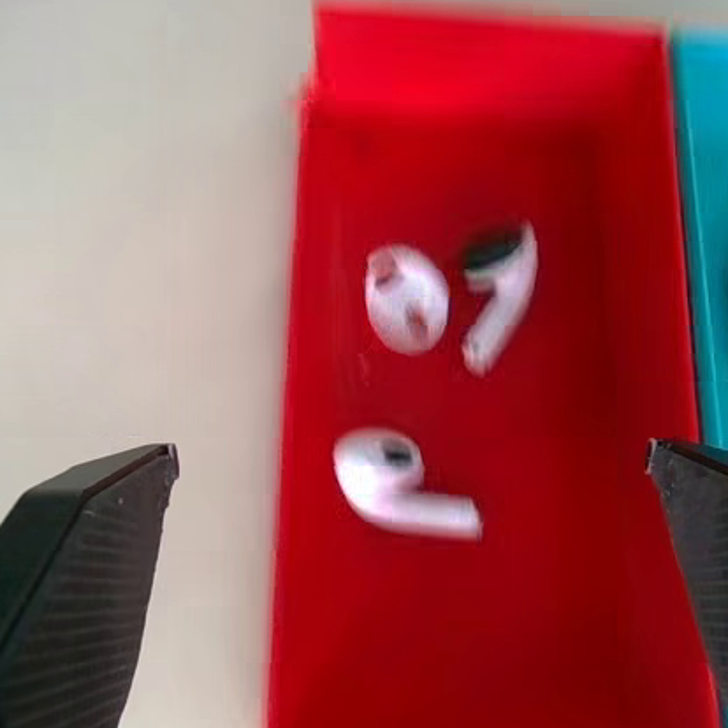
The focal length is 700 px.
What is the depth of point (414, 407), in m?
0.276
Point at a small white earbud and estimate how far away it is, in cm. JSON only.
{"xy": [378, 463], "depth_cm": 25.7}
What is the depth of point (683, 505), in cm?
9.6
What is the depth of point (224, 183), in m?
0.295
